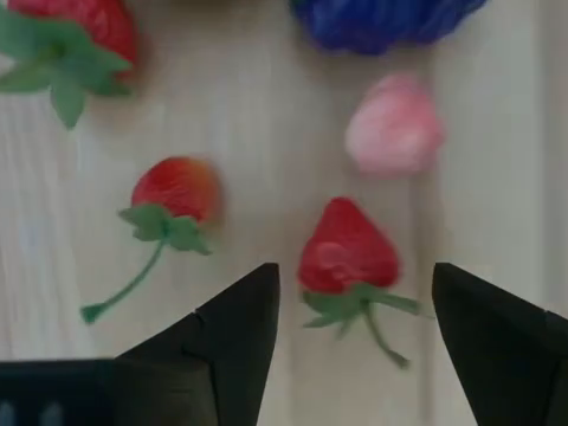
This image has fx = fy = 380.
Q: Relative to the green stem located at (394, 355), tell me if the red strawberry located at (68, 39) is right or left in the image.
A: Left.
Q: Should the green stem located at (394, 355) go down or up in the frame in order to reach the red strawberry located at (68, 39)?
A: Up.
